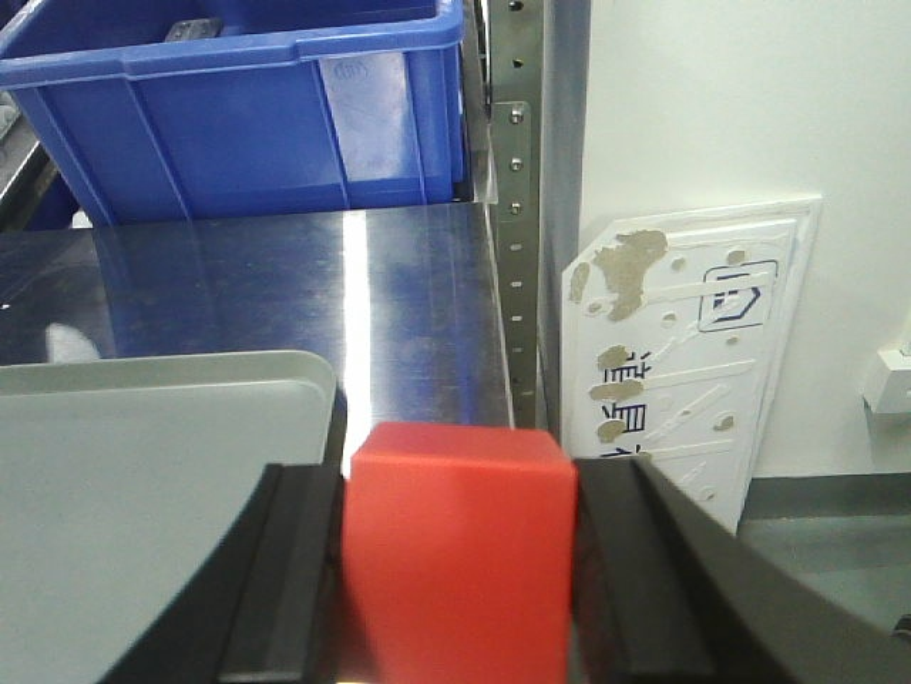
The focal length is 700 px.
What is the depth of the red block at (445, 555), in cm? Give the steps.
Physical span ≈ 3.2 cm
Edge pixels: (342, 550), (571, 562)
Span in the image = √((571 - 342)² + (562 - 550)²) = 229 px
Depth = focal length · physical span / span in the image = 700 · 3.2 / 229 = 9.8 cm
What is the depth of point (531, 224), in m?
0.77
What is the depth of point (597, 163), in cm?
81.1
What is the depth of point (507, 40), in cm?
69.0
